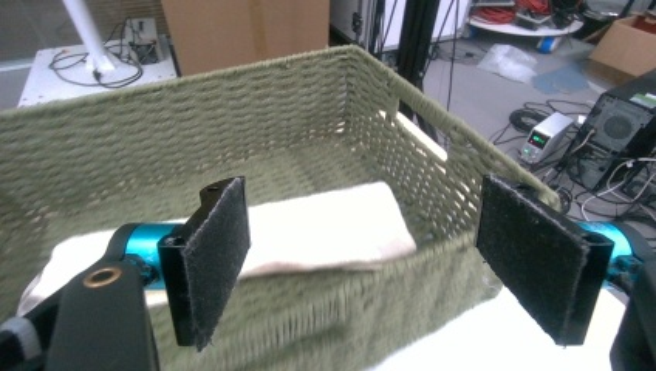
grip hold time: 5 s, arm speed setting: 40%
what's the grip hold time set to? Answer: 5 s
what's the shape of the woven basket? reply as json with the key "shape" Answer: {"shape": "rectangular"}
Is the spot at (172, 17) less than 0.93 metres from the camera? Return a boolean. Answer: False
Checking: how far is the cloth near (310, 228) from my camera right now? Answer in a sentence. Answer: It's about 0.30 metres away.
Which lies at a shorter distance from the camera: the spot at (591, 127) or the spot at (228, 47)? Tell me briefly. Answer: the spot at (591, 127)
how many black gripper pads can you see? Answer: two
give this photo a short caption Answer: gripper over a green woven basket
